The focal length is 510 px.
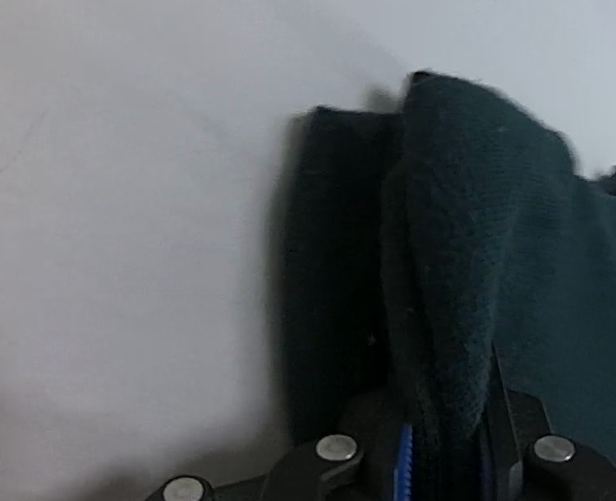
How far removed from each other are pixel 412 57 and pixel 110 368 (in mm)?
146

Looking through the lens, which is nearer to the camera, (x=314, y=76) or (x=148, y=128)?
(x=148, y=128)

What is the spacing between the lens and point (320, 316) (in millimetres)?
126

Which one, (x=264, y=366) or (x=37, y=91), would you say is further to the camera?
(x=264, y=366)

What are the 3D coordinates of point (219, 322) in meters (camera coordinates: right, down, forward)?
(-0.021, 0.017, 0.119)

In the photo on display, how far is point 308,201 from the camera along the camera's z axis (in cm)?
13.0

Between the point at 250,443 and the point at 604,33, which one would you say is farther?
the point at 604,33

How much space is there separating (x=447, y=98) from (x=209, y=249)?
0.250 ft

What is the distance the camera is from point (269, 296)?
129 millimetres

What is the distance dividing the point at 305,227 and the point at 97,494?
0.271 ft

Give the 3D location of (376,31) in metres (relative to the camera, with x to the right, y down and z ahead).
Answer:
(0.022, -0.077, 0.165)

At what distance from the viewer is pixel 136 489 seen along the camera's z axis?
9.9 cm

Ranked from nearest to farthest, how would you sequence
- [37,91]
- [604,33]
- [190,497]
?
[190,497]
[37,91]
[604,33]

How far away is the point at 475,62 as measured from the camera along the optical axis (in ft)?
0.670

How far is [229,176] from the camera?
12.5 centimetres

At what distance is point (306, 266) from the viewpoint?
0.417 ft

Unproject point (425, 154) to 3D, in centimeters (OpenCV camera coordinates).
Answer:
(3.0, -2.5, 12.6)

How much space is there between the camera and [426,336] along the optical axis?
0.108 meters

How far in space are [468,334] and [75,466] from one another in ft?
0.297

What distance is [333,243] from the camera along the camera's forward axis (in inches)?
5.08

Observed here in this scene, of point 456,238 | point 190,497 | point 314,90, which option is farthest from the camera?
point 314,90

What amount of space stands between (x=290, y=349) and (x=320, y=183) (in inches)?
1.70

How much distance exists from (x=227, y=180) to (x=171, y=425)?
6.0 cm
